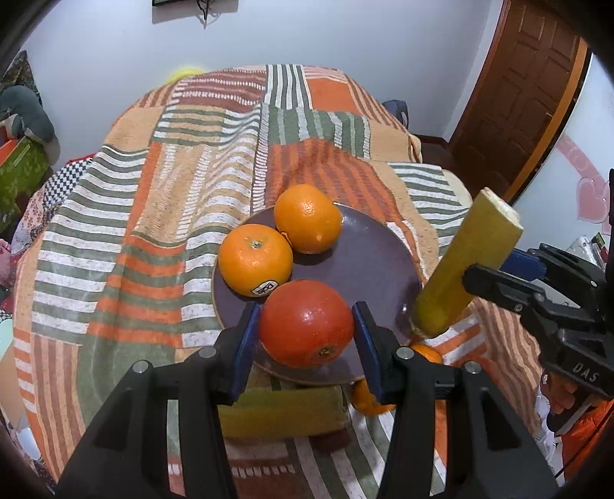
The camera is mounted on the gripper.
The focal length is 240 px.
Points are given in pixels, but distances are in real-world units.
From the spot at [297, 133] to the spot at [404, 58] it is one hundred forty-one centimetres.
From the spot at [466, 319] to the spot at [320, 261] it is seventeen centimetres.
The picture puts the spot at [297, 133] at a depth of thirty-six centimetres.
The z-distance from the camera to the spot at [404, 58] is one hundred six centimetres.
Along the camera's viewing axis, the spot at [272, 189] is twenty-seven centimetres out.
